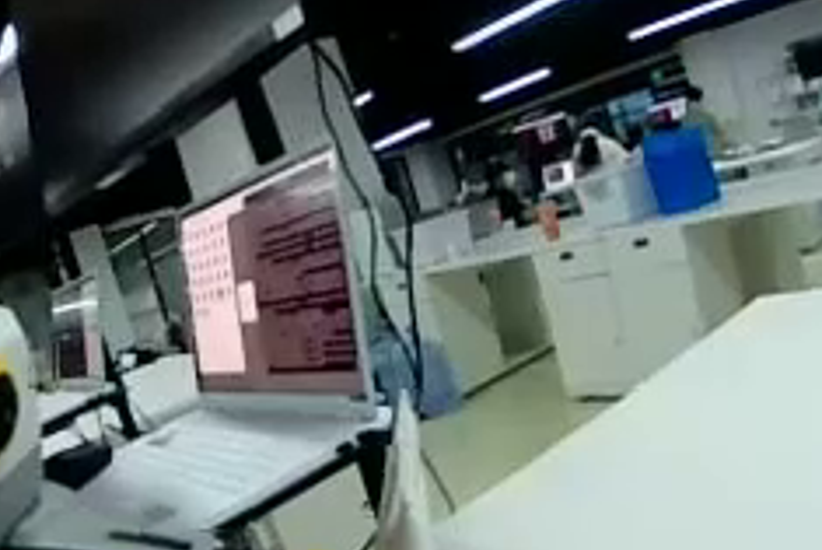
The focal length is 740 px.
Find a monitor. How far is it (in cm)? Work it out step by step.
Location: (267, 246)
Opposite edges: (256, 175), (285, 394)
Apparent span = sqrt((285 - 256)^2 + (394 - 175)^2) = 221 px
Real span ≈ 21.7 cm
Distance = focal length * real span / apparent span = 740 * 21.7 / 221 = 72.7 cm
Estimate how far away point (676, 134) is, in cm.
267.4
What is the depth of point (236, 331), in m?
0.784
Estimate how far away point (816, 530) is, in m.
0.427
